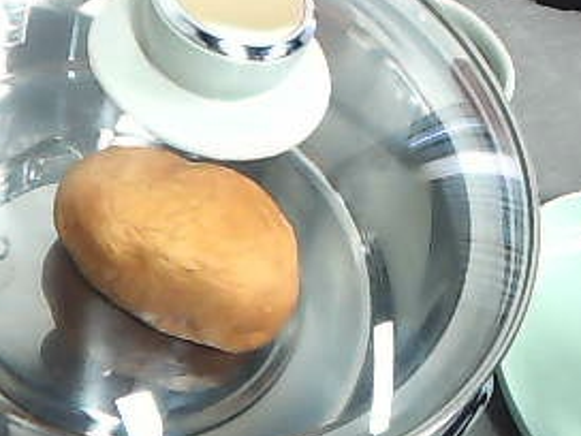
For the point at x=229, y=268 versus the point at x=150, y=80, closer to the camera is the point at x=150, y=80.
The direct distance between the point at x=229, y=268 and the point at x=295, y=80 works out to 8.1 centimetres.
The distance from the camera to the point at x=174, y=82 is 26.6 centimetres.
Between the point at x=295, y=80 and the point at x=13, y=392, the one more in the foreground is the point at x=295, y=80.
